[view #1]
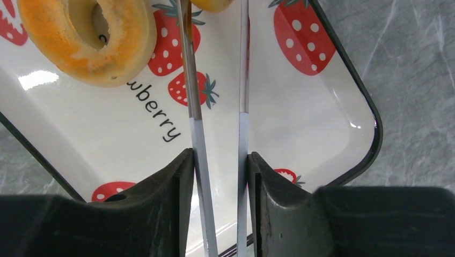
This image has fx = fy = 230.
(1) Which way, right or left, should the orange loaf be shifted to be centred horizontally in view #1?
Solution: Right
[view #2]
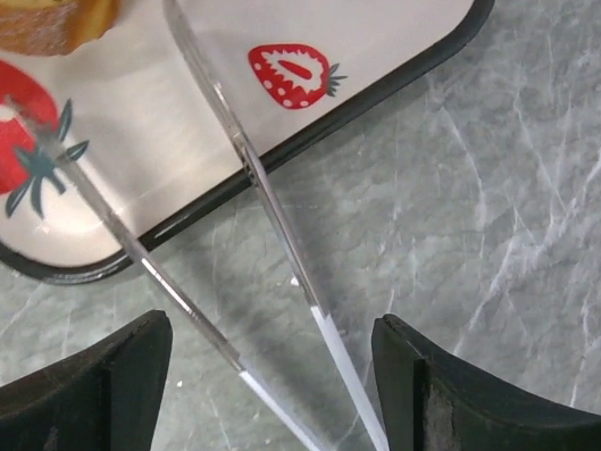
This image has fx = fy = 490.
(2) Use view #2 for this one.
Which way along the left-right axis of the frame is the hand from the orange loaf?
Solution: Right
